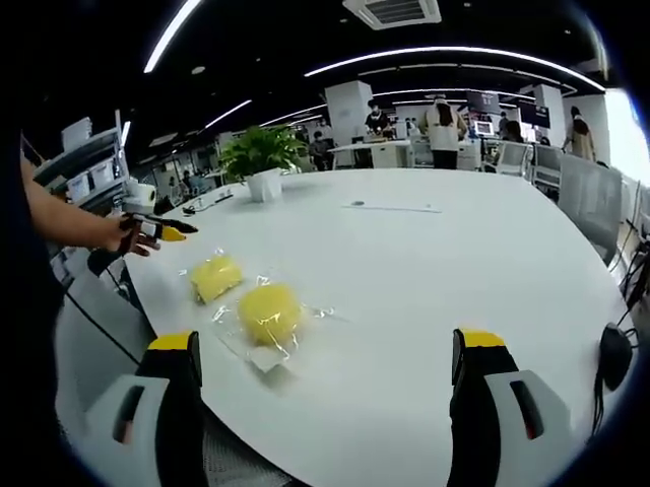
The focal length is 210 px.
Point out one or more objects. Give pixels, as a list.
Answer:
- clear bag [266,356]

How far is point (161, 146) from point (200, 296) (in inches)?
265.37

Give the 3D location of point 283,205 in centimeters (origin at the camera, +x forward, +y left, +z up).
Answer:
(82.6, 16.6, 13.7)

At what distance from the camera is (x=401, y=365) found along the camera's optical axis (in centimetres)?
18.0

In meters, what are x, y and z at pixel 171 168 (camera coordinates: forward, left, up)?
(4.788, 4.506, 2.077)

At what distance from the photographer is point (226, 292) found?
0.348 metres

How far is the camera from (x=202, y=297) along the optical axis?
12.68 inches

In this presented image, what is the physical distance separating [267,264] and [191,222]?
2.417 ft

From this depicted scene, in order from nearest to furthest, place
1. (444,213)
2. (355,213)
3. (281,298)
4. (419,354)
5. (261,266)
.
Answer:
(419,354), (281,298), (261,266), (444,213), (355,213)

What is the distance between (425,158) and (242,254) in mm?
3126

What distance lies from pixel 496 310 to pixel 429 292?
0.104 metres

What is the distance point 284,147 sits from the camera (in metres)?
0.832

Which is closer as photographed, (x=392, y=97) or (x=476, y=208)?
(x=476, y=208)

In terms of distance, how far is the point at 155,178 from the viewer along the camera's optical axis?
450.8 centimetres

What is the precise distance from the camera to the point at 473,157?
2442 millimetres

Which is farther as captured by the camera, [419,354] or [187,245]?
[187,245]

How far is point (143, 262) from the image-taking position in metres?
0.555

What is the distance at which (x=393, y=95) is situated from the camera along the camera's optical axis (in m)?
5.086
